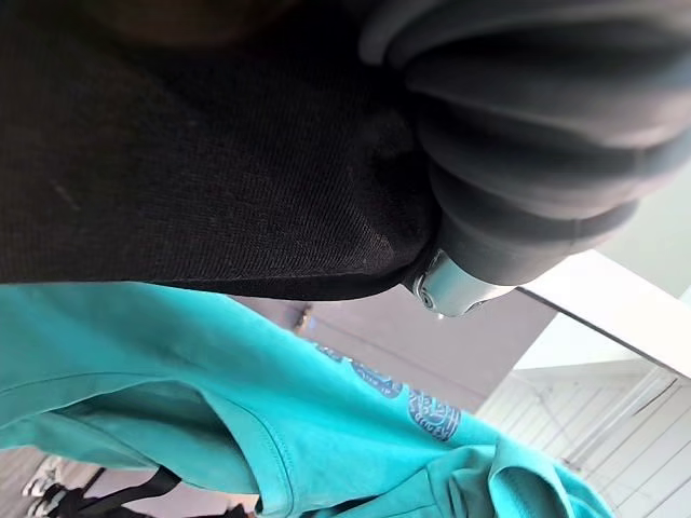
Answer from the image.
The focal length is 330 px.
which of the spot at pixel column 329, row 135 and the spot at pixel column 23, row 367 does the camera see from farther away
the spot at pixel column 23, row 367

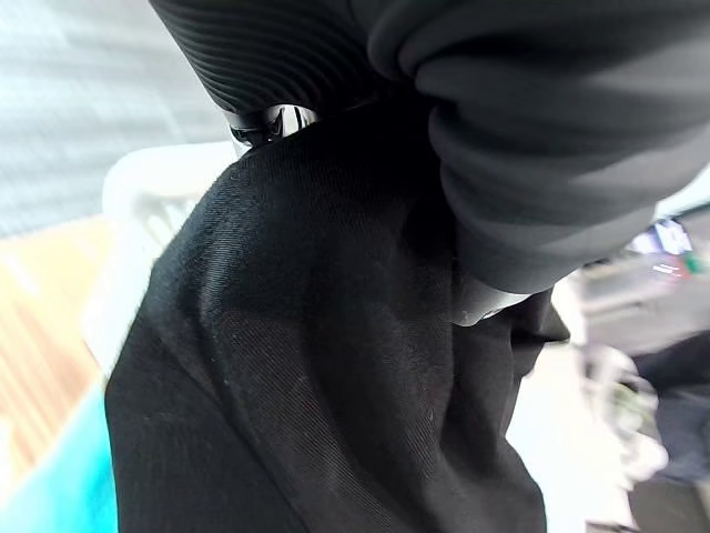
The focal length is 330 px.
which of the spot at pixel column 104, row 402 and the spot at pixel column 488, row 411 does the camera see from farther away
the spot at pixel column 488, row 411

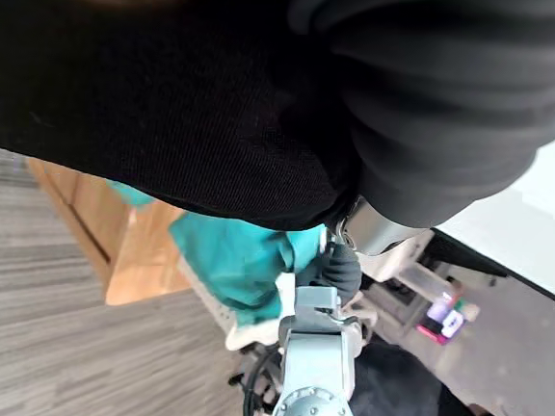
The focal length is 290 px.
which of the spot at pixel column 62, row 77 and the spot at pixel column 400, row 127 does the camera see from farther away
the spot at pixel column 62, row 77

